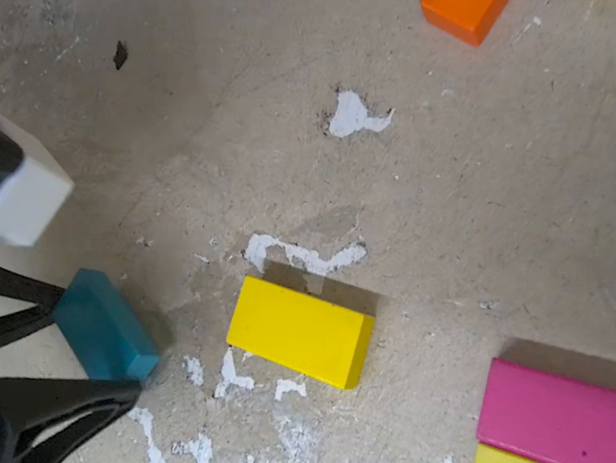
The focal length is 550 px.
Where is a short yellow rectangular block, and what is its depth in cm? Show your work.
Pixel: (303, 333)
Edge pixels: (235, 311), (365, 355)
Size in the image = √((365 - 235)² + (355 - 311)²) = 137 px
Physical size ≈ 6.2 cm
Depth = focal length × physical size / size in the image = 550 × 6.2 / 137 = 24.9 cm
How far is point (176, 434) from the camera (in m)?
0.27
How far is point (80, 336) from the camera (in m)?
0.27
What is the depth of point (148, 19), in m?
0.31
